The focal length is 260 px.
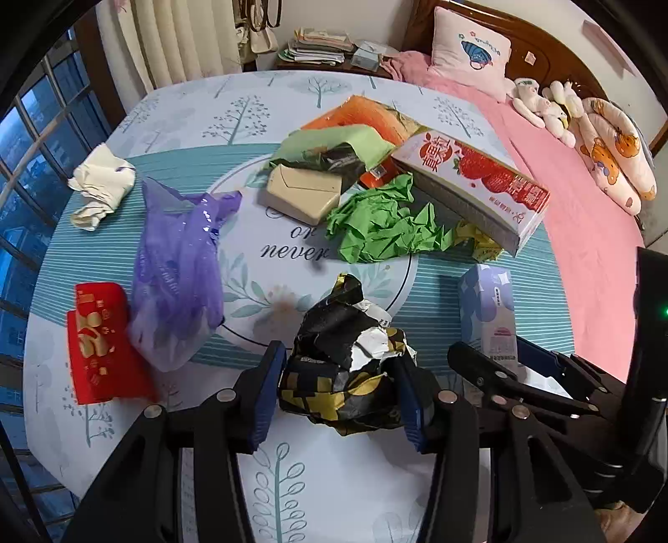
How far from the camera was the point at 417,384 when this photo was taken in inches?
3.06

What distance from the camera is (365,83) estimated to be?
326 mm

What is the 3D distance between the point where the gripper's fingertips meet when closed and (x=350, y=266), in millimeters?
80

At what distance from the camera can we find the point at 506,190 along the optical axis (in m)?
0.14

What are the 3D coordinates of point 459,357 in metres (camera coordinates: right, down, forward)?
(0.078, 0.047, 0.141)

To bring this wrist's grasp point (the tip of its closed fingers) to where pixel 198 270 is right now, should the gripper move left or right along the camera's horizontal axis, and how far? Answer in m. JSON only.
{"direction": "left", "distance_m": 0.072}

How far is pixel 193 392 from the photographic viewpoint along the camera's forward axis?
0.15 meters

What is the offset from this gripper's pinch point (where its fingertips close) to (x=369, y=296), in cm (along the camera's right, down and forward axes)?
(2.7, -2.4, 5.7)

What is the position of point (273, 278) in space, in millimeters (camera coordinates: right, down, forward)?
(-44, -2, 186)

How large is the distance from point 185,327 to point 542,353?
0.774 feet

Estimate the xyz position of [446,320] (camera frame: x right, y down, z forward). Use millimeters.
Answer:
(88, 30, 186)

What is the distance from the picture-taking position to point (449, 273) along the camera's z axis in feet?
0.66

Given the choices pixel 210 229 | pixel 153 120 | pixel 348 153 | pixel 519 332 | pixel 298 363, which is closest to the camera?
pixel 298 363

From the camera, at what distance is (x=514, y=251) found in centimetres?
15.2

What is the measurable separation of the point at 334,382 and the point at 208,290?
0.293ft

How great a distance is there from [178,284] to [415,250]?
0.15m

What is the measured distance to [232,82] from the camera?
30.6 centimetres

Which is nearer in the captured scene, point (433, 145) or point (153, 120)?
point (433, 145)

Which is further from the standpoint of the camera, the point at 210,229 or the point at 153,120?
the point at 153,120

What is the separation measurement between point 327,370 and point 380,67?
43.37 inches

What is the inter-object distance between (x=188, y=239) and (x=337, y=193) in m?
0.12

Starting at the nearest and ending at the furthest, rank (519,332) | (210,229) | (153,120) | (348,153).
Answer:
(210,229), (348,153), (519,332), (153,120)

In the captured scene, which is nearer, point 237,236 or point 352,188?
point 237,236

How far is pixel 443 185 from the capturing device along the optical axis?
0.17m

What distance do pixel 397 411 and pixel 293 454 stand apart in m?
0.09

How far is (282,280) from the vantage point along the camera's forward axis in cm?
18.6

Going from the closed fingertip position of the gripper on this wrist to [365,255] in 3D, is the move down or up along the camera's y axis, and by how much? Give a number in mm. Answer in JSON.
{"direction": "up", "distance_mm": 53}
